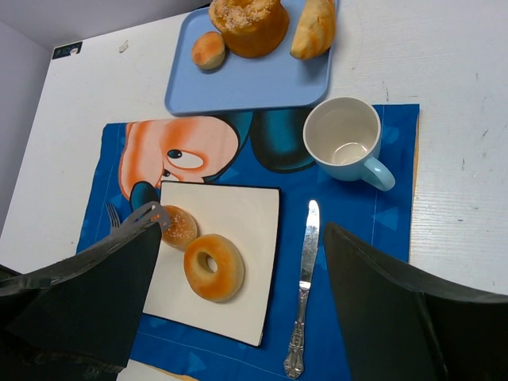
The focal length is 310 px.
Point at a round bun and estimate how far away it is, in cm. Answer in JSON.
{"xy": [216, 286], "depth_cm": 41.5}
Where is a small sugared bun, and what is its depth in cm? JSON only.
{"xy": [182, 232], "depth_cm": 46.1}
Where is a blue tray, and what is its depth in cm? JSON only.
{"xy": [272, 81], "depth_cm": 50.7}
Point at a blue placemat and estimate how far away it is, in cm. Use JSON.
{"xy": [271, 158], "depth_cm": 47.4}
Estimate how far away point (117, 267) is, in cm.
10.6
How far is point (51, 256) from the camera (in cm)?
62.9
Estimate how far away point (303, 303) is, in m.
0.40
